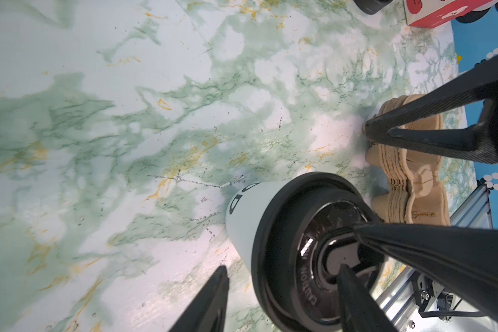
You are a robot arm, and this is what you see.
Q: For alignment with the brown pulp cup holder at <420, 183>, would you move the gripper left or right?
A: Right
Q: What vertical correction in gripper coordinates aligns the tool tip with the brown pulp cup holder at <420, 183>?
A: 2.5 inches down
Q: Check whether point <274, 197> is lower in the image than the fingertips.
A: No
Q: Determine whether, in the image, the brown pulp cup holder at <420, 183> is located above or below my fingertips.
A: Above
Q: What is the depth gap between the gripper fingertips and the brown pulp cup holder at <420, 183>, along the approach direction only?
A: 6.6 inches
